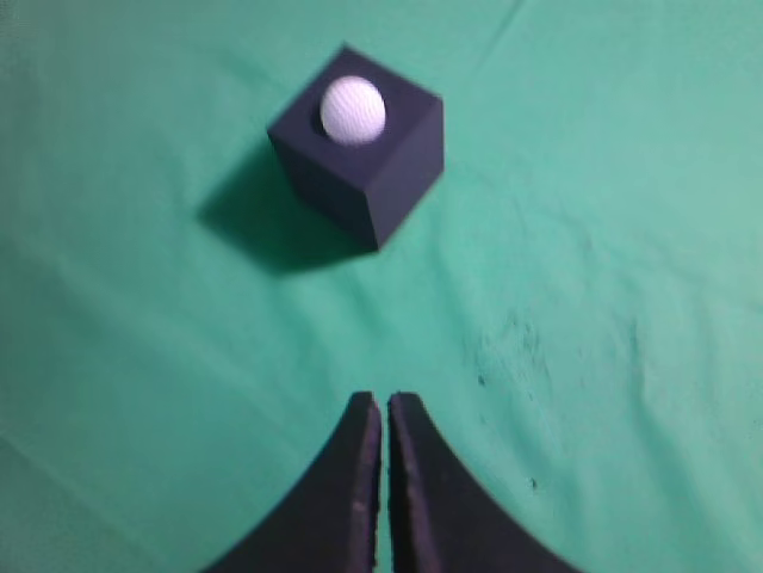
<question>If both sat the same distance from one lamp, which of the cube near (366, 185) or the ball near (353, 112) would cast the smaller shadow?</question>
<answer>The ball</answer>
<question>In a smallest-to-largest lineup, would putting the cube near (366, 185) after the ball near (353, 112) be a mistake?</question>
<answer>No</answer>
